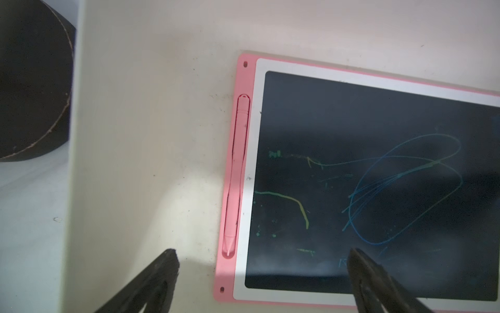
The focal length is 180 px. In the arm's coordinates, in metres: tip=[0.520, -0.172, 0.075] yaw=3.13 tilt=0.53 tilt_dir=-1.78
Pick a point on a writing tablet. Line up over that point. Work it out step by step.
Writing tablet: pixel (370, 167)
Where the gripper would land: (251, 229)
Error right in the picture ≈ 0.096 m
Error up in the picture ≈ 0.044 m
Picture right, in the arm's axes = (cos(yaw), sin(yaw)) = (cos(3.13), sin(3.13)) = (-1.000, 0.012)
Picture up, in the arm's axes = (-sin(yaw), cos(yaw)) = (-0.012, -1.000)
Move = error right · picture right + error up · picture up = 0.096 · (-1.000, 0.012) + 0.044 · (-0.012, -1.000) = (-0.097, -0.043) m
Target = tip + move = (0.520, -0.172) + (-0.097, -0.043) = (0.423, -0.215) m
Length of the move = √((-0.097)² + (-0.043)²) = 0.106 m
Lined up already (within 0.02 m)? 0.106 ≥ 0.02, so no
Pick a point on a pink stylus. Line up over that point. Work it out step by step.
Pink stylus: pixel (243, 99)
Where the gripper would land: (251, 229)
Error right in the picture ≈ -0.006 m
Error up in the picture ≈ 0.094 m
Picture right, in the arm's axes = (cos(yaw), sin(yaw)) = (cos(3.13), sin(3.13)) = (-1.000, 0.012)
Picture up, in the arm's axes = (-sin(yaw), cos(yaw)) = (-0.012, -1.000)
Move = error right · picture right + error up · picture up = -0.006 · (-1.000, 0.012) + 0.094 · (-0.012, -1.000) = (0.005, -0.094) m
Target = tip + move = (0.520, -0.172) + (0.005, -0.094) = (0.525, -0.266) m
Length of the move = √(0.005² + (-0.094)²) = 0.094 m
Lined up already (within 0.02 m)? 0.094 ≥ 0.02, so no
